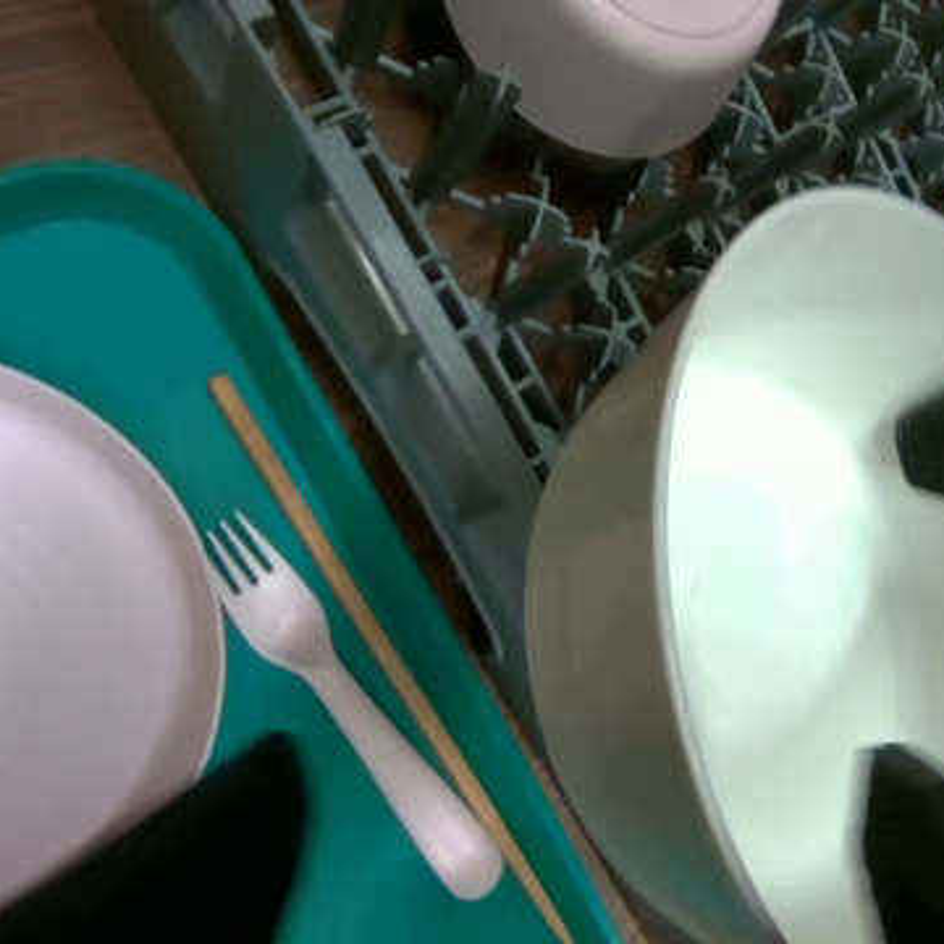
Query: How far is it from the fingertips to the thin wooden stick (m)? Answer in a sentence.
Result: It measures 0.225 meters.
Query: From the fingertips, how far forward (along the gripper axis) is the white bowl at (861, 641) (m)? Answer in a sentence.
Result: I'd say 0.074 meters.
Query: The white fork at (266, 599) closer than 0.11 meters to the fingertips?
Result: no
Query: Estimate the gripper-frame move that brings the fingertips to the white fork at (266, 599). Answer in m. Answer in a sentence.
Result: The gripper should go 0.104 meters left, 0.086 meters down and 0.160 meters forward.
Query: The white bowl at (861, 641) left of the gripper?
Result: no
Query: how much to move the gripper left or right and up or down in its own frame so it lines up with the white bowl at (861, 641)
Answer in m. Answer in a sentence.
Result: The alignment correction needed for the white bowl at (861, 641) in the gripper's own frame is 0.058 meters right and 0.037 meters down.
